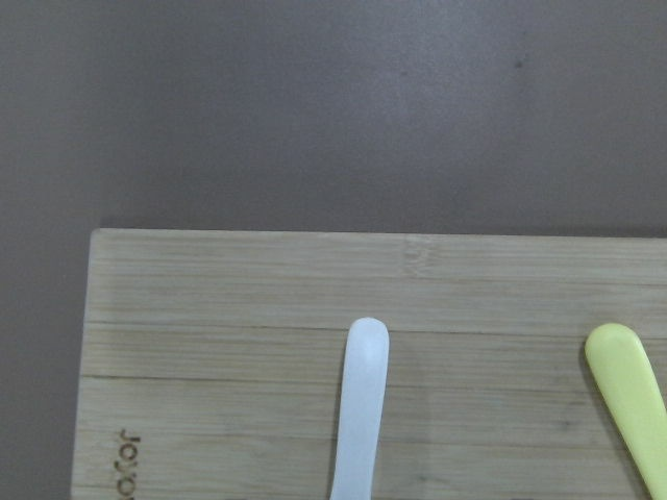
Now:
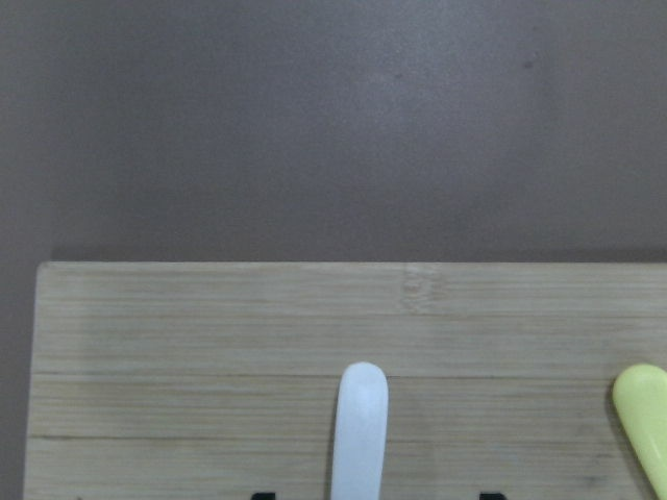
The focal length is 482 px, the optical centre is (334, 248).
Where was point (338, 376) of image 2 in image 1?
[346, 329]
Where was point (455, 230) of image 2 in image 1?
[452, 209]
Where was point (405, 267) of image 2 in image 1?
[406, 237]
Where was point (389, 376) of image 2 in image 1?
[390, 330]
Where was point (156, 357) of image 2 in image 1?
[191, 310]
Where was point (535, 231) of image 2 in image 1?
[522, 210]
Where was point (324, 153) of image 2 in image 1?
[338, 140]
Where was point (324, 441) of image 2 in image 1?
[333, 384]
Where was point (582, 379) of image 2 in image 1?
[559, 336]
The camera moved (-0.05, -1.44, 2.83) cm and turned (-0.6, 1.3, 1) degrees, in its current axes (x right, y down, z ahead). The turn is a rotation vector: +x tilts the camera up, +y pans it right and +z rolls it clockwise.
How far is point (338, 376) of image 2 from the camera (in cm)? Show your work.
Match in image 1: (346, 329)
Lens distortion: small
Corrected for the turn = (346, 329) rotated by (0.6, -1.3, -1) degrees = (336, 324)
Disparity in y = 324 − 376 = -52 px
Pixels from centre = 324 − 248 = 76 px
Depth = (focal length × move down − pixels from centre × move ahead) / disparity = (482 × (-1.44) − 76 × 2.83) / (-52) = (-694.08 − 215.08) / (-52) = -909.16 / (-52) = 17.5 cm
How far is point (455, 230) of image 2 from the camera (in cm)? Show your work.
Match in image 1: (452, 209)
Lens distortion: small
Corrected for the turn = (452, 209) rotated by (0.6, -1.3, -1) degrees = (440, 202)
Disparity in y = 202 − 230 = -28 px
Pixels from centre = 202 − 248 = -46 px
Depth = (focal length × move down − pixels from centre × move ahead) / disparity = (482 × (-1.44) − (-46) × 2.83) / (-28) = (-694.08 − (-130.18)) / (-28) = -563.9 / (-28) = 20.1 cm
